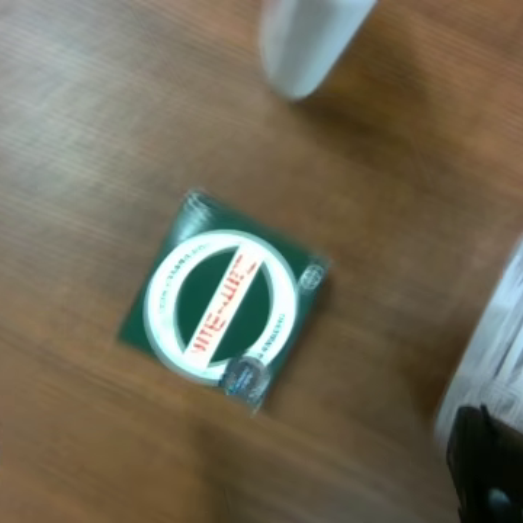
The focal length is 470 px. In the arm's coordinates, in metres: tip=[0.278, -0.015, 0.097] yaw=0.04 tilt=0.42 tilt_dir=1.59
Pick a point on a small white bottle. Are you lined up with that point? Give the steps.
Small white bottle: at (308, 28)
Spot straight below the gripper: (220, 342)
Gap right in the image: about 0.024 m
Gap up in the image: about 0.099 m
Image right, in the arm's axes = (cos(yaw), sin(yaw)) = (cos(0.04), sin(0.04)) = (0.999, 0.040)
Image up, in the arm's axes = (-sin(yaw), cos(yaw)) = (-0.040, 0.999)
Move = gap right * image right + gap up * image up = 0.024 * (0.999, 0.040) + 0.099 * (-0.040, 0.999) = (0.020, 0.100) m
Goal = tip + move = (0.278, -0.015) + (0.020, 0.100) = (0.298, 0.085) m
Length of the move = sqrt(0.020^2 + 0.100^2) = 0.102 m
Lined up (within 0.02 m)? 0.102 >= 0.02, so no
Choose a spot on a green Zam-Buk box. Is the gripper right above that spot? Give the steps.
Green Zam-Buk box: at (225, 299)
Spot straight below the gripper: (220, 342)
Gap right in the image: about 0.002 m
Gap up in the image: about 0.017 m
Image right, in the arm's axes = (cos(yaw), sin(yaw)) = (cos(0.04), sin(0.04)) = (0.999, 0.040)
Image up, in the arm's axes = (-sin(yaw), cos(yaw)) = (-0.040, 0.999)
Move = gap right * image right + gap up * image up = 0.002 * (0.999, 0.040) + 0.017 * (-0.040, 0.999) = (0.001, 0.017) m
Goal = tip + move = (0.278, -0.015) + (0.001, 0.017) = (0.279, 0.002) m
Length of the move = sqrt(0.001^2 + 0.017^2) = 0.017 m
Lined up (within 0.02 m)? 0.017 < 0.02, so yes
